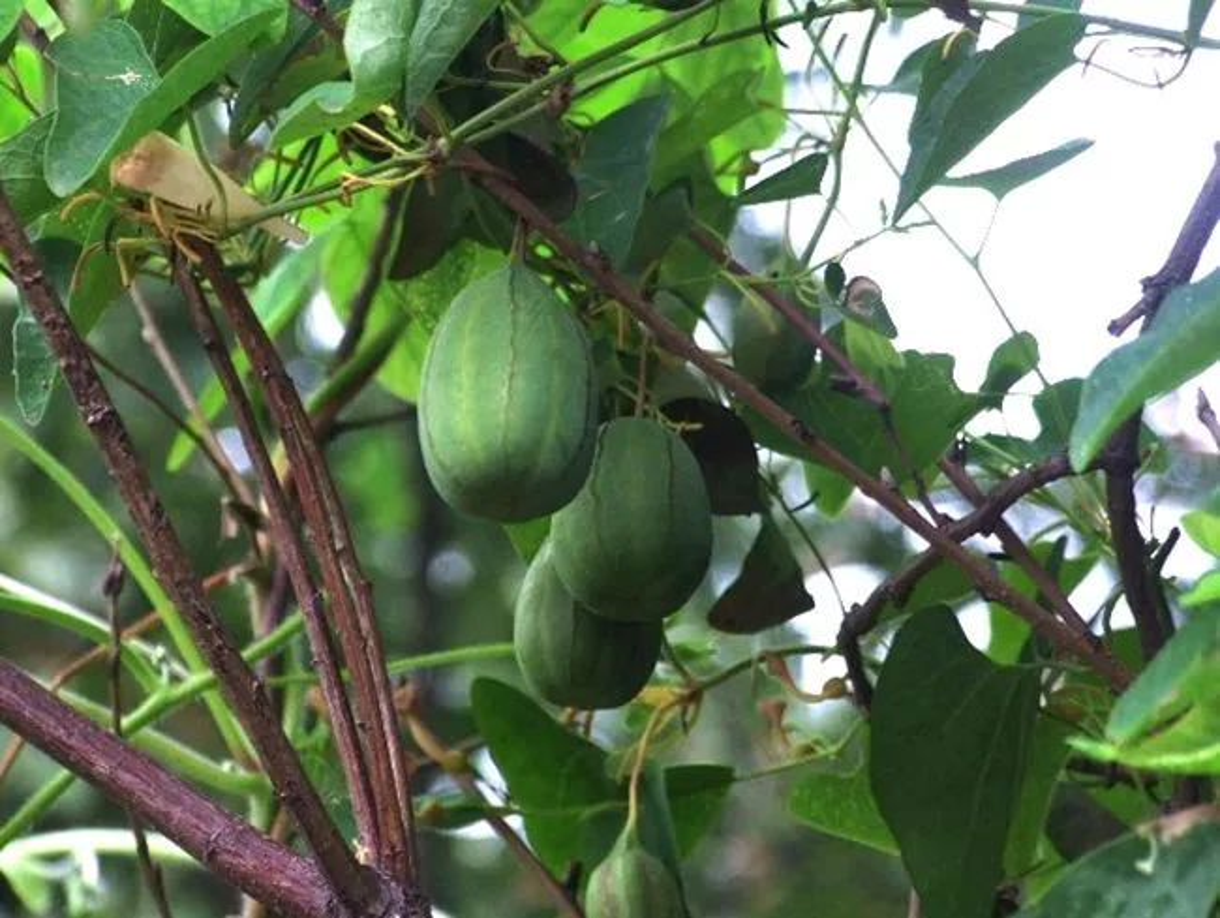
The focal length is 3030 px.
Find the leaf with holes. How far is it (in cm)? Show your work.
Pixel: (124, 92)
Opposite edges: (47, 141), (273, 10)
Apparent size = √((273 − 47)² + (141 − 10)²) = 261 px
True size ≈ 4.5 cm
Distance from the camera = focal length × true size / apparent size = 3030 × 4.5 / 261 = 52.2 cm
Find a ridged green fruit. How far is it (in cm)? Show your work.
Pixel: (507, 400)
Opposite edges: (505, 520), (509, 265)
Apparent size = √((509 − 505)² + (520 − 265)²) = 255 px
True size ≈ 4.6 cm
Distance from the camera = focal length × true size / apparent size = 3030 × 4.6 / 255 = 54.7 cm
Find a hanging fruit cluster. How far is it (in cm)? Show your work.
Pixel: (565, 477)
Opposite edges: (475, 282), (644, 680)
Apparent size = √((644 − 475)² + (680 − 282)²) = 432 px
True size ≈ 8.1 cm
Distance from the camera = focal length × true size / apparent size = 3030 × 8.1 / 432 = 56.8 cm
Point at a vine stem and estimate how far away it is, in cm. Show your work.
Pixel: (796, 425)
Opposite edges: (458, 154), (1123, 684)
Apparent size = √((1123 − 458)² + (684 − 154)²) = 850 px
True size ≈ 15.8 cm
Distance from the camera = focal length × true size / apparent size = 3030 × 15.8 / 850 = 56.3 cm
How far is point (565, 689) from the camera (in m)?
0.600
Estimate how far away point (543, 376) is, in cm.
54.3
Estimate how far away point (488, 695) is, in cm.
69.6
